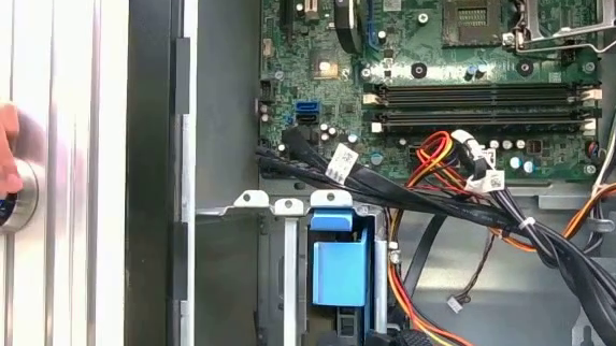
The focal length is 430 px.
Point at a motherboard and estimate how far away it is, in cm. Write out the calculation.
Position in the image: (390, 22)
Endpoints: (261, 54), (597, 54)
Apparent size = 597 - 261 = 336 px
Real size ≈ 24.2 cm
Distance from the camera = focal length × real size / apparent size = 430 × 24.2 / 336 = 31.0 cm
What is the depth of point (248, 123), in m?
0.299
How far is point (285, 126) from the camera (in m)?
0.324
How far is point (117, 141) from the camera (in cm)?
36.3
